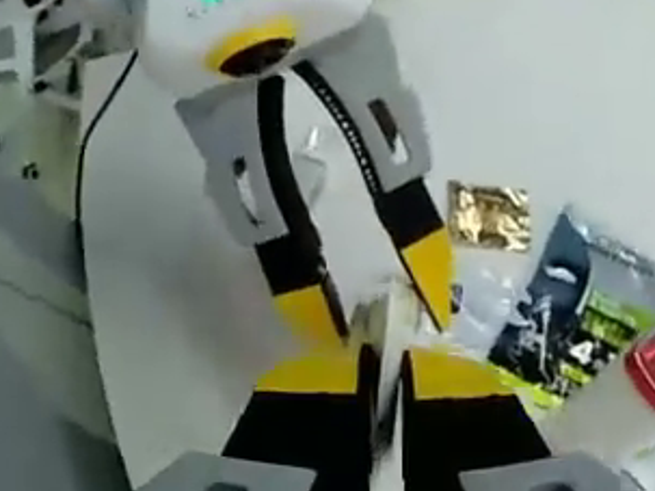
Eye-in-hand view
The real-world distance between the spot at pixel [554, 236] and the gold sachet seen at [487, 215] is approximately 5 centimetres.
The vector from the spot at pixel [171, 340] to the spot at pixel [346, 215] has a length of 15 centimetres.
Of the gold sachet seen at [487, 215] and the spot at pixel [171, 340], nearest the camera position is the spot at pixel [171, 340].
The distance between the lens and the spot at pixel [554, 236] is 31 centimetres.
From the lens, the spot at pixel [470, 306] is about 28 centimetres away.
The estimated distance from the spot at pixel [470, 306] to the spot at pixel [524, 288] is 4 centimetres.
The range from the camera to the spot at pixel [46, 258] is 30 centimetres.
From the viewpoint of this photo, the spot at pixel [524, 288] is 29 centimetres away.
